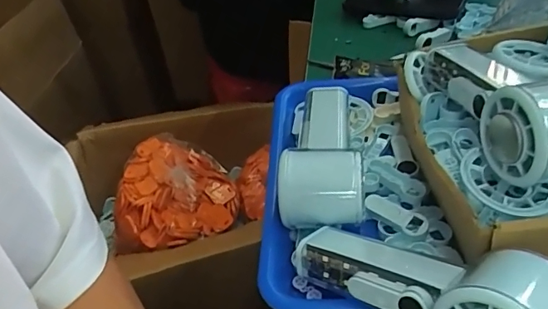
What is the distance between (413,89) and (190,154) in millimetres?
472

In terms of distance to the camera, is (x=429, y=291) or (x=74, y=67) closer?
(x=429, y=291)

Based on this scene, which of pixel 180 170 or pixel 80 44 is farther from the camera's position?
pixel 80 44

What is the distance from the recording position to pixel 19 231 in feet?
0.910

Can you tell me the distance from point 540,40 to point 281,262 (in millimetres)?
271

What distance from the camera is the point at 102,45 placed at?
1.417m

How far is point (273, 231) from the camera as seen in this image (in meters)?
0.357

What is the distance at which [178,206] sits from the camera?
28.28 inches

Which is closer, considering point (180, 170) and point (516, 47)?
point (516, 47)

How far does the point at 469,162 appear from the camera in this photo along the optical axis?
29.6 centimetres

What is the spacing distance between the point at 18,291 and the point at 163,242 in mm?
465

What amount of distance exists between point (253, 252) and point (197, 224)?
0.551 ft

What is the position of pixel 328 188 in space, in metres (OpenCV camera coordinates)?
(0.038, 0.024, 0.330)

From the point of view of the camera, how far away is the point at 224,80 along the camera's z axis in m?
1.117

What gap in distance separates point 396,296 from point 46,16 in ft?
4.472

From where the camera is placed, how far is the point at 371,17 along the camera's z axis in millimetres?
576

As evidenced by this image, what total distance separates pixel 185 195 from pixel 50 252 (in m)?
0.421

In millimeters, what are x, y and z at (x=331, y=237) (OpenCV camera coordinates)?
(38, 55, 312)

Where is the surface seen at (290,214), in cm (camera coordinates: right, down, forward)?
(1.2, 4.3, 33.8)

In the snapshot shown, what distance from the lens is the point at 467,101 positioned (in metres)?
0.318

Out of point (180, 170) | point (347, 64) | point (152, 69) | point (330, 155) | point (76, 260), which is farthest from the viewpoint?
point (152, 69)

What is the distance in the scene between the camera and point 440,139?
332mm

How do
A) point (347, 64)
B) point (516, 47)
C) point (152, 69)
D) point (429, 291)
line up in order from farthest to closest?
1. point (152, 69)
2. point (347, 64)
3. point (516, 47)
4. point (429, 291)
